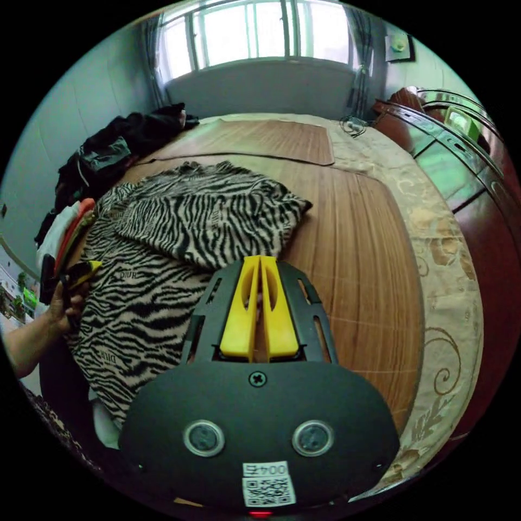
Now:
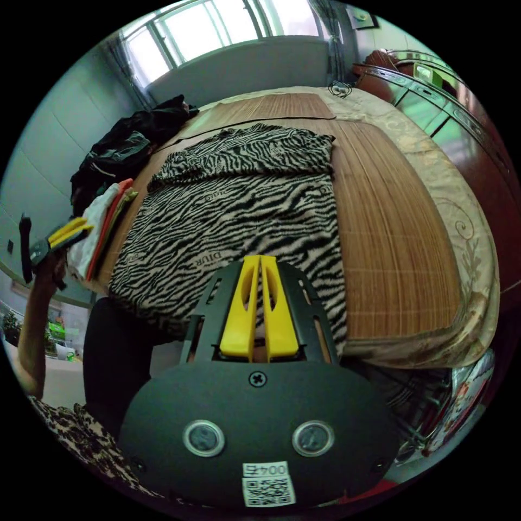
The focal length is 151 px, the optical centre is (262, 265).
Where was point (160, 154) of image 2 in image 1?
[135, 172]
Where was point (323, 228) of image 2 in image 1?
hidden
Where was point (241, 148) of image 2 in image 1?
[184, 200]
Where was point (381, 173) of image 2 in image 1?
[361, 288]
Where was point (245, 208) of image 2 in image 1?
[142, 314]
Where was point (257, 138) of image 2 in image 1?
[212, 185]
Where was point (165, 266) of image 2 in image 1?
[85, 337]
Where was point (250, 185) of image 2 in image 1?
[159, 277]
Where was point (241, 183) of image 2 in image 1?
[152, 270]
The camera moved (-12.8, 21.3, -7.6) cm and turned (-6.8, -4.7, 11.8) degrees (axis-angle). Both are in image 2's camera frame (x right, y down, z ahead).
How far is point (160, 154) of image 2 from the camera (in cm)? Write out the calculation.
Same point in image 1: (135, 172)
Lens distortion: too large to triangulate
Depth ≈ 57.5 cm
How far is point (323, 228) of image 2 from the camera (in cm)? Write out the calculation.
Same point in image 1: hidden, so can't triangulate
Depth ≈ 24.9 cm
